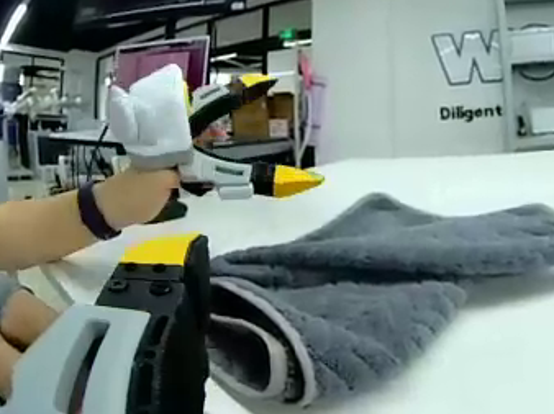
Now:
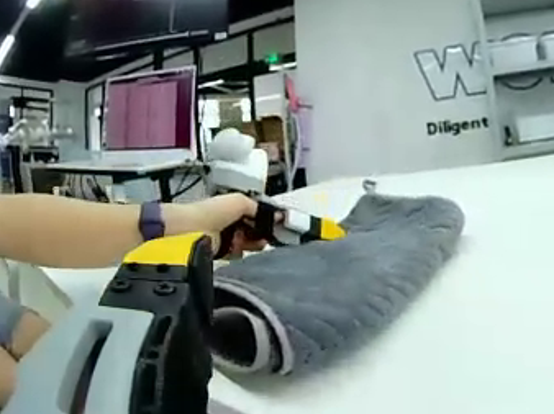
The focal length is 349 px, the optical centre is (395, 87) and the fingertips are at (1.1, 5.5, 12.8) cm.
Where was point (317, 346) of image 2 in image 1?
[342, 370]
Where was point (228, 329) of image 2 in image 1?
[237, 343]
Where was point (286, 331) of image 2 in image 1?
[308, 353]
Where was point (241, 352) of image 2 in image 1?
[251, 372]
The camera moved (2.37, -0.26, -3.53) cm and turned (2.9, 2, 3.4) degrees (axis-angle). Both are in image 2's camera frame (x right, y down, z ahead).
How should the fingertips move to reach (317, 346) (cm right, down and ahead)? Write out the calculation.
In image 1: (342, 370)
Lens distortion: too large to triangulate
Depth by eye ≈ 15.7 cm
Right of the camera ≈ -4.5 cm
Down from the camera ≈ 15.0 cm
Offset = (right, down, depth) - fingertips = (-4.5, 15.0, 15.7) - (1.1, 5.5, 12.8) = (-5.6, 9.5, 2.9) cm
Between the fingers? no
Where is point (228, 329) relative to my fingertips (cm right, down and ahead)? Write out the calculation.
In image 1: (237, 343)
Lens distortion: large, but it has little effect on this depth
With the camera's turn undone = (237, 343) rotated by (-2.9, -2, -3.4) degrees = (232, 386)
Disparity in y = 386 - 329 = 57 px
Pixels from centre = 386 - 87 = 299 px
Depth = (focal length · move down - pixels from centre · move ahead) / disparity = (349 · (-0.26) - 299 · (-3.53)) / 57 = (-90.74 - (-1055.47)) / 57 = 964.73 / 57 = 16.9 cm
Right of the camera ≈ -11.0 cm
Down from the camera ≈ 16.1 cm
Offset = (right, down, depth) - fingertips = (-11.0, 16.1, 16.9) - (1.1, 5.5, 12.8) = (-12.1, 10.6, 4.1) cm
Between the fingers? no
